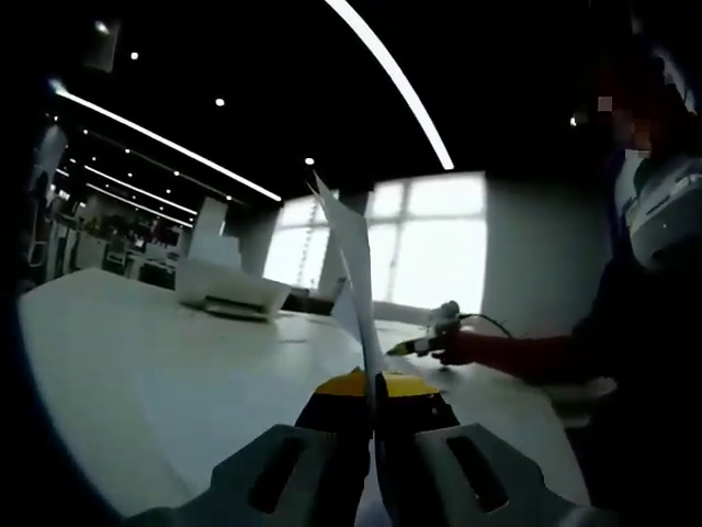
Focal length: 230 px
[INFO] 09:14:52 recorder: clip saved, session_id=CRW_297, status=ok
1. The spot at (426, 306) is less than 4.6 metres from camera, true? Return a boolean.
True
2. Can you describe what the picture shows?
It is a wide-angle view of a dim room with strip lights on a dark ceiling and bright windows, where a gripper holds a white sheet over a white table while a person in dark clothing reaches in from the right.
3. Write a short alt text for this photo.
A gripper with yellow-tipped jaws holds a thin white sheet upright above a white table.
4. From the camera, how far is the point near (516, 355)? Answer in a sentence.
The photo places the point near (516, 355) at a depth of 0.4 metres.
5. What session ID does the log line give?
CRW_297
